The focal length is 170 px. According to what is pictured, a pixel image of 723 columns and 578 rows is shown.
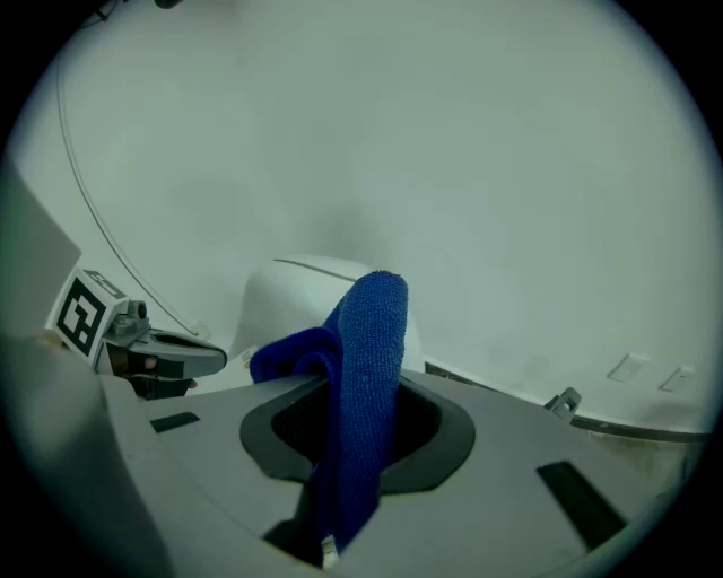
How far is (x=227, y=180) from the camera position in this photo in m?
0.52

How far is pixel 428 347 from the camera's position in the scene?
53.4 cm

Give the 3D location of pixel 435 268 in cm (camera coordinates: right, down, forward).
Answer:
(18.4, -4.5, 40.9)

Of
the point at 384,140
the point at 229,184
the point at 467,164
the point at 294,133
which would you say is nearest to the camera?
the point at 467,164

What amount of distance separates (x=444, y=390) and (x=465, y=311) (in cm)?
41.5

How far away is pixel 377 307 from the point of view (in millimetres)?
92

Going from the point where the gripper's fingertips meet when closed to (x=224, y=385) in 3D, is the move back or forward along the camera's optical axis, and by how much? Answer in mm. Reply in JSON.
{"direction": "forward", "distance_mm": 155}

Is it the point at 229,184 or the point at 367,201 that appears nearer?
the point at 367,201

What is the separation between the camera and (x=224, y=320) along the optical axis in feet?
2.04

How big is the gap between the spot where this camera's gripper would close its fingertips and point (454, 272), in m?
0.37

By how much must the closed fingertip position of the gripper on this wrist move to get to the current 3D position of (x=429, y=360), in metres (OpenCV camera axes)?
(0.250, 0.217, 0.457)

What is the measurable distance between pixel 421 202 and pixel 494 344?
425 mm

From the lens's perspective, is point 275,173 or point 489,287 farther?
point 275,173

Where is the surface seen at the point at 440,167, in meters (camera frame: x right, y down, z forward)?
(0.164, -0.252, 0.301)

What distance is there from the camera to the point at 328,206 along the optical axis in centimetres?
50.8

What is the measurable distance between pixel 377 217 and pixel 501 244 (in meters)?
0.30

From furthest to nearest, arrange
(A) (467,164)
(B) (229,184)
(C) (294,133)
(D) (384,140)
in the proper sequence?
(B) (229,184) → (C) (294,133) → (D) (384,140) → (A) (467,164)

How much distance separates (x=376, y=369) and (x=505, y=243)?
0.38 m

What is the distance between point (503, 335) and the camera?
36.3 centimetres

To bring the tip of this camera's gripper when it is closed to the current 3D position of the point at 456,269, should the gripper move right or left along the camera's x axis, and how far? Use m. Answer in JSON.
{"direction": "right", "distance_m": 0.234}

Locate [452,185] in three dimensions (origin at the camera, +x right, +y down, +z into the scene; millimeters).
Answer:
(189, -212, 305)

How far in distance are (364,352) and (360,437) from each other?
40 millimetres

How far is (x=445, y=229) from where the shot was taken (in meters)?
0.36

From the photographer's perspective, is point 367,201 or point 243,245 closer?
point 367,201

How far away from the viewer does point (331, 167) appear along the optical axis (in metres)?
0.43

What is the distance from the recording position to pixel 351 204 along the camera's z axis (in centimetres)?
45.6

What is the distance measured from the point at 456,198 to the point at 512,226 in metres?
0.13
